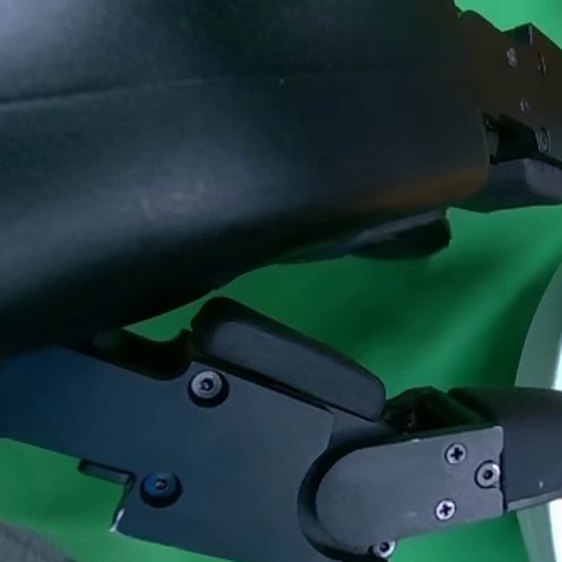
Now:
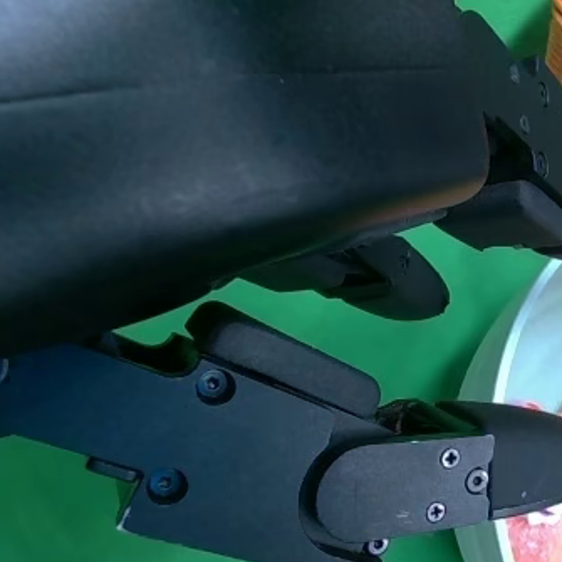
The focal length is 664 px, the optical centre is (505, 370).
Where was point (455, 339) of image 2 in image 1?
[541, 249]
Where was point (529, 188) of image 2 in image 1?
moved
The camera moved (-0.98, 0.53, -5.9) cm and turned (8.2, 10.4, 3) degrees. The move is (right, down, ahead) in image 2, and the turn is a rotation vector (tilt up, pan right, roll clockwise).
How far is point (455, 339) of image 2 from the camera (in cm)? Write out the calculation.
In image 1: (541, 249)
Lens distortion: small
With the camera's turn undone = (541, 249) rotated by (-8.2, -10.4, -3) degrees = (416, 346)
Parallax in x = 416 - 455 = -39 px
Pixels from centre = 416 - 505 = -89 px
Depth = (focal length * move right - pixels from centre * move ahead) / parallax = (664 * (-0.98) - (-89) * (-5.9)) / (-39) = (-650.72 - 525.1) / (-39) = -1175.82 / (-39) = 30.1 cm
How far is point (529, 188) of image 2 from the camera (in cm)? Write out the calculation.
In image 1: it moved, so can't triangulate
Estimated depth: about 13.1 cm
